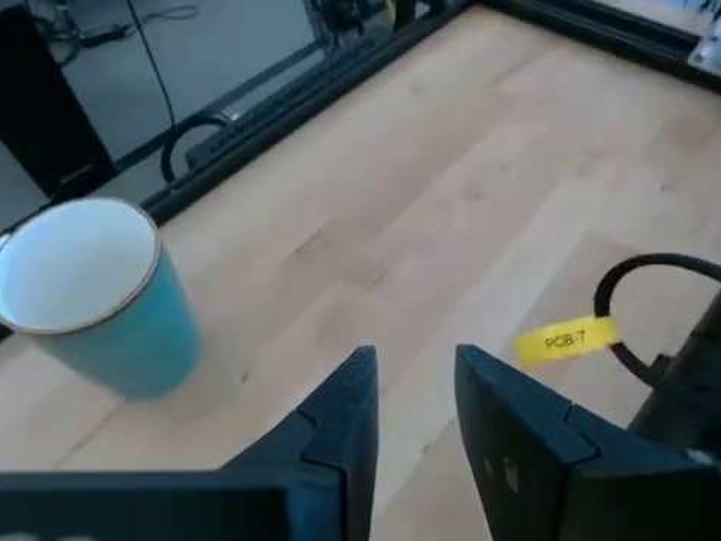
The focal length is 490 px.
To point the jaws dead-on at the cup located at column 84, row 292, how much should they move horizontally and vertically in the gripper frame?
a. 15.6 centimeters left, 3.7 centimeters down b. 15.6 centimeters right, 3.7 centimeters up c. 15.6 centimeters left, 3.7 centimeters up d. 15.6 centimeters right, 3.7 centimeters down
a.
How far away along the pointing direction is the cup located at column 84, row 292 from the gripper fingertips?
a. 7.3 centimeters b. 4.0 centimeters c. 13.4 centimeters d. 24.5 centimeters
c.
